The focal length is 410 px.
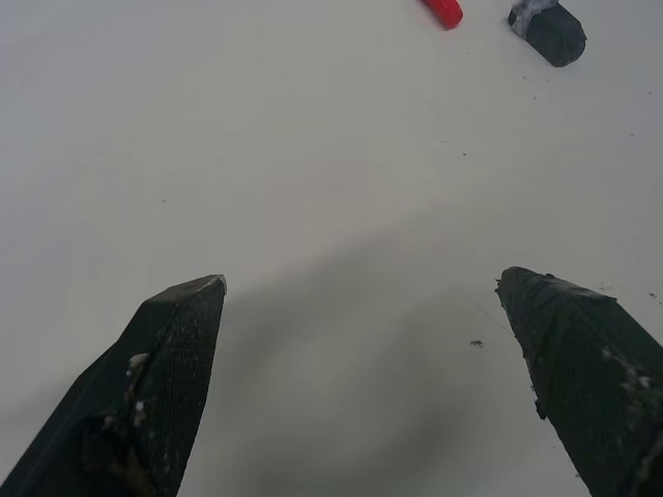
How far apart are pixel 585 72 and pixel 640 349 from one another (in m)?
0.19

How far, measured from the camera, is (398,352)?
0.445ft

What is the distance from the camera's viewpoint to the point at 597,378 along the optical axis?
6.7 cm

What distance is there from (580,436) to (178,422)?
7.1 cm

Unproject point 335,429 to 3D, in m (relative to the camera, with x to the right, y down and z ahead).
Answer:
(0.001, 0.055, 0.125)

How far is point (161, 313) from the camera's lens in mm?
73

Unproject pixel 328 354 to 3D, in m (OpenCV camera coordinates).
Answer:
(-0.001, 0.035, 0.138)

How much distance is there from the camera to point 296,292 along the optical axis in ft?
0.49

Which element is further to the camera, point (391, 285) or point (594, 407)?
point (391, 285)

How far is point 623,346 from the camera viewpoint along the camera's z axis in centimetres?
6.4

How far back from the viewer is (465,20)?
212 mm

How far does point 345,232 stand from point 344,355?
0.05 m

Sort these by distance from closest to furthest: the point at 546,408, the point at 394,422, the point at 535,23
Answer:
the point at 546,408 < the point at 394,422 < the point at 535,23

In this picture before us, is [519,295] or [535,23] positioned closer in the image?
[519,295]

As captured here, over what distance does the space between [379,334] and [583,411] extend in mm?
75

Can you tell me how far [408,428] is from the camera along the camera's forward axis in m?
0.12

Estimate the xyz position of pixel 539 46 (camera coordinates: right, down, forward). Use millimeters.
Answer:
(101, -101, 199)

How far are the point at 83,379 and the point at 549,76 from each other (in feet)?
0.73

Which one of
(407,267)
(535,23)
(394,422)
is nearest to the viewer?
(394,422)

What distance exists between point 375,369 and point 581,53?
7.15 inches

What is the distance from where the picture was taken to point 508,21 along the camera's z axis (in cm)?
21.2

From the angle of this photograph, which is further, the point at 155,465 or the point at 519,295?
the point at 519,295

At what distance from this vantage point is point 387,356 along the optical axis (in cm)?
13.6
